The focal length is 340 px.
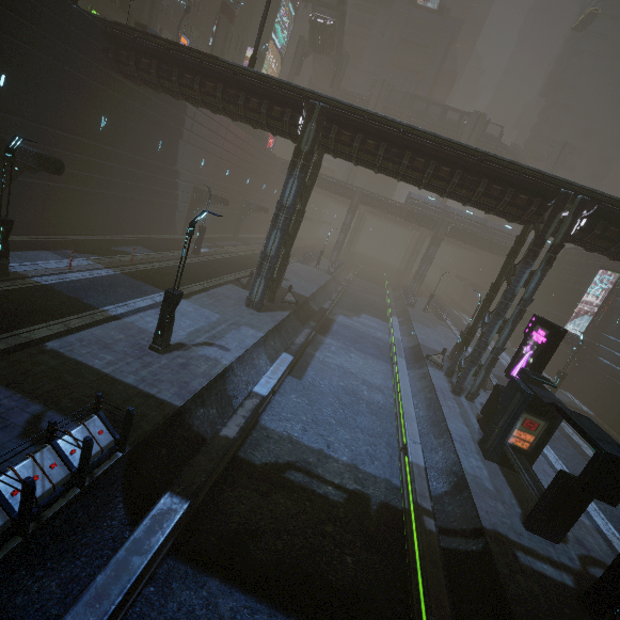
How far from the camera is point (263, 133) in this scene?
145 ft

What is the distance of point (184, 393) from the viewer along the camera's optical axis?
11.3 metres

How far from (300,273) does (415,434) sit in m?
25.4

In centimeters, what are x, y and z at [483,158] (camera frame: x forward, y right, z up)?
(1687, 864, 751)

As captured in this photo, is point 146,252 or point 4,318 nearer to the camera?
point 4,318

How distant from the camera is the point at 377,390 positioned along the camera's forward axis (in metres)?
19.4

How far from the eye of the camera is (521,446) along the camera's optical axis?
1386 cm

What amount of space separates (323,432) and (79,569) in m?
8.80

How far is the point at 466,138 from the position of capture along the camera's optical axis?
56079 mm

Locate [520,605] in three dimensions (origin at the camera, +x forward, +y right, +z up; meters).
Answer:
(8.21, 5.14, -7.23)

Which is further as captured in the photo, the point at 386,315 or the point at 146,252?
the point at 386,315

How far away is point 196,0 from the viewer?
39.6 m

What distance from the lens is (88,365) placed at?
10951 mm

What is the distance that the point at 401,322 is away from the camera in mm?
36596

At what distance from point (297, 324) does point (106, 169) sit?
16273 millimetres

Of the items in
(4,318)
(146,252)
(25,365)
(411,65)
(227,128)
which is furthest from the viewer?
(411,65)

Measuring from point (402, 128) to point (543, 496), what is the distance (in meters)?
16.6

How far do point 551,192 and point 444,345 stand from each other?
659 inches

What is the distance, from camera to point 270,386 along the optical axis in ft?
46.9

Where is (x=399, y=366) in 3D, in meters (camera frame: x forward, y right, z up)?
(22.18, 5.87, -3.71)

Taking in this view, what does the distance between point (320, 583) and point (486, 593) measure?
14.5 feet

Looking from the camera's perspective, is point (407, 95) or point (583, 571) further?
point (407, 95)

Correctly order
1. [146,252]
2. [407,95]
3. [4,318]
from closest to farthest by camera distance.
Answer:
1. [4,318]
2. [146,252]
3. [407,95]
